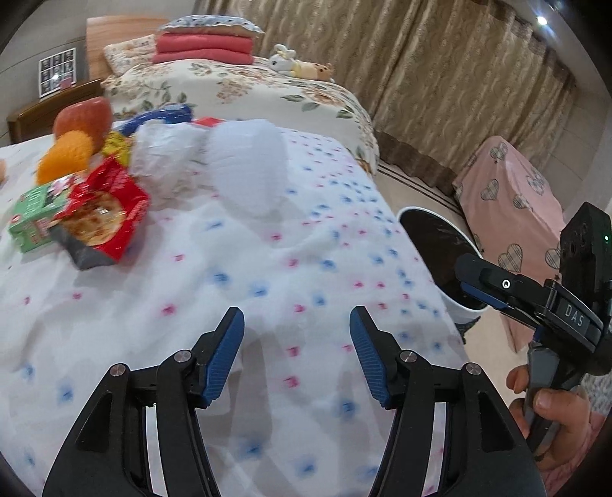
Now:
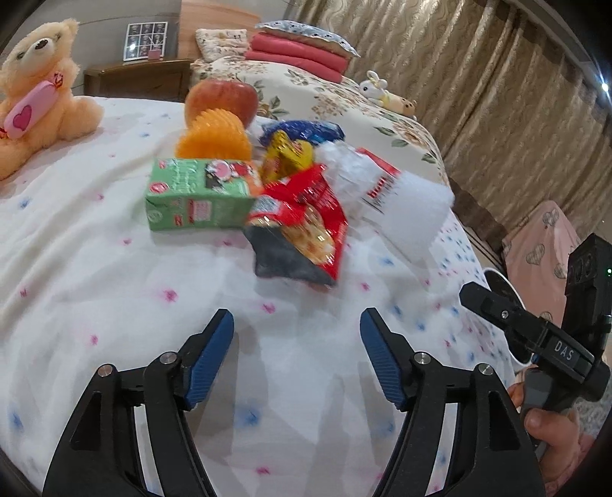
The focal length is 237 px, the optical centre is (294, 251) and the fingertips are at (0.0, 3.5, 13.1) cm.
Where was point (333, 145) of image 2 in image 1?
[145, 126]
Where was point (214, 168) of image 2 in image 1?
[53, 187]
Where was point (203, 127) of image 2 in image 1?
[49, 155]
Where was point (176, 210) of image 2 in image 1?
[31, 232]
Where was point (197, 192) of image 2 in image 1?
[37, 213]
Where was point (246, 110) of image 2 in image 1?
[97, 123]
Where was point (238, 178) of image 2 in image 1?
[65, 190]
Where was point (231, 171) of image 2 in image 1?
[64, 185]
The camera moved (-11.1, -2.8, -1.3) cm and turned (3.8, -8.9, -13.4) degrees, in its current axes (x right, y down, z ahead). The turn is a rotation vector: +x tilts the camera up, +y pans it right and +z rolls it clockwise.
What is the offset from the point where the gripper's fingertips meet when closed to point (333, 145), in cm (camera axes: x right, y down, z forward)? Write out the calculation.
Same point in image 1: (145, 126)
Lens distortion: too large to triangulate
Estimated depth ≈ 18.8 cm
Right of the camera ≈ 3.3 cm
Down from the camera ≈ -9.1 cm
From the fingertips = (right, down, depth) − fingertips = (3.3, -9.1, 18.8) − (0.0, 3.5, 13.1) = (3.3, -12.6, 5.7) cm
Between the fingers? no
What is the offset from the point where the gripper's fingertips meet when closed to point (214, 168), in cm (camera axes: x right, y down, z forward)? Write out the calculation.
Same point in image 1: (53, 187)
Lens distortion: too large to triangulate
Estimated depth ≈ 16.4 cm
Right of the camera ≈ -6.1 cm
Down from the camera ≈ -6.3 cm
From the fingertips = (right, down, depth) − fingertips = (-6.1, -6.3, 16.4) − (0.0, 3.5, 13.1) = (-6.1, -9.8, 3.3) cm
Between the fingers? no
